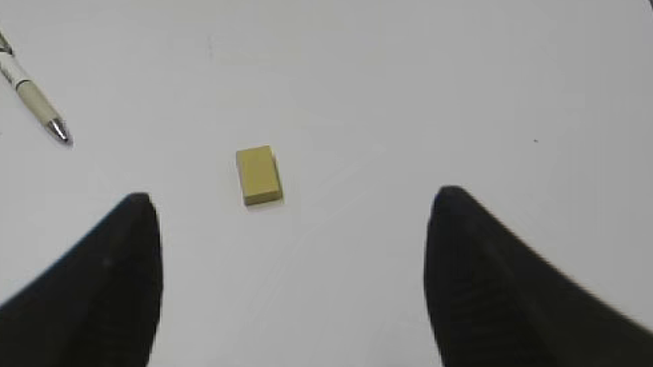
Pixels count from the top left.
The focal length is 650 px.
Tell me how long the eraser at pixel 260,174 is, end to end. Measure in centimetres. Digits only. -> 3.4
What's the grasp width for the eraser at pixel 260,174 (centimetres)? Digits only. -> 2.3
